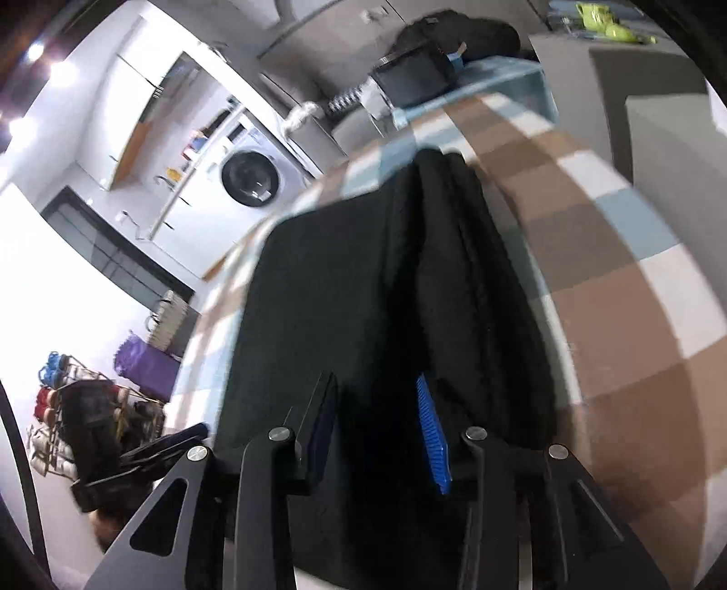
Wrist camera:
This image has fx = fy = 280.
farther object (point x=438, y=78 | point x=544, y=142): Point x=438, y=78.
Euclidean distance point x=199, y=348 to point x=438, y=78: 110 cm.
farther from viewpoint point x=582, y=390 vs point x=159, y=416: Point x=159, y=416.
